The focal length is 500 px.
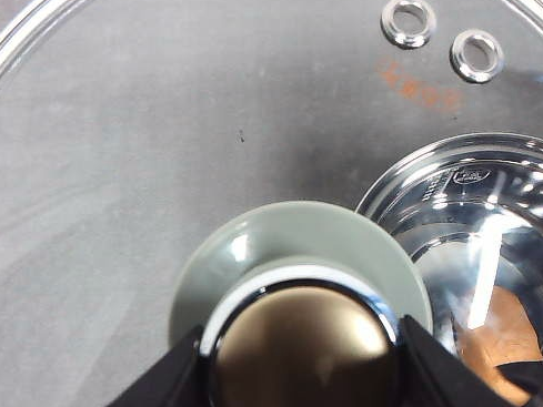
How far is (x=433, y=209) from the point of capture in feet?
1.418

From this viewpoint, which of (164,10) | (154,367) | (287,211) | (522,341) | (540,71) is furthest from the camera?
(164,10)

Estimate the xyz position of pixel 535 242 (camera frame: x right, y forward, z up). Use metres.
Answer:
(0.230, 0.424, -0.034)

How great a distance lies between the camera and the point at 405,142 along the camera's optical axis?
547mm

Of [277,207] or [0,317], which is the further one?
[0,317]

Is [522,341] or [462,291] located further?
[462,291]

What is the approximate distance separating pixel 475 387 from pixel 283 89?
1.746ft

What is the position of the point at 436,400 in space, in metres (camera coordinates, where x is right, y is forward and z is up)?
(0.028, 0.084, -0.034)

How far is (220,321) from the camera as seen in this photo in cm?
10.2

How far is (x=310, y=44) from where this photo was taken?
613 mm

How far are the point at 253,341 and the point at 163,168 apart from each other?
0.489 m

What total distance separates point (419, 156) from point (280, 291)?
30.1 centimetres

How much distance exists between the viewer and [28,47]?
16.2cm

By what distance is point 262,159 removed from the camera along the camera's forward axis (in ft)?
1.837

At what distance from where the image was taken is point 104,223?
0.552m

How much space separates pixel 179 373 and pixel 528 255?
41.3cm

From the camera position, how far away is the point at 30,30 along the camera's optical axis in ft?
0.525

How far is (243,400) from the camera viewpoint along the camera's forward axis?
3.89 inches

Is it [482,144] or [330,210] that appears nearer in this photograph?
[330,210]

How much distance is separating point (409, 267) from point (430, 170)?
0.896 feet

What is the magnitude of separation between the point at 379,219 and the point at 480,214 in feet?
0.364

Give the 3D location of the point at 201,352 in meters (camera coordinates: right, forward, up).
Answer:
(-0.015, 0.107, -0.031)

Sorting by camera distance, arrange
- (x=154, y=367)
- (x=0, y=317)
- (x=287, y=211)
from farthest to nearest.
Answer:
(x=0, y=317)
(x=287, y=211)
(x=154, y=367)
